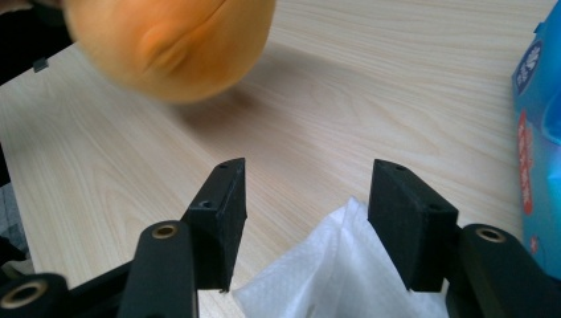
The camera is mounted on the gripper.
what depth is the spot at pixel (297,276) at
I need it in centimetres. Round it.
Approximately 14 centimetres
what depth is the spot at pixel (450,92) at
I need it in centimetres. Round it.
Approximately 21 centimetres
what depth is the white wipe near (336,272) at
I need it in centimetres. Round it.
Approximately 13 centimetres
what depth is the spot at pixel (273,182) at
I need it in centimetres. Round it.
Approximately 20 centimetres
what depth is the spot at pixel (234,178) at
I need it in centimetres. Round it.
Approximately 9 centimetres
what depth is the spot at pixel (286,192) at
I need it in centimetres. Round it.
Approximately 19 centimetres
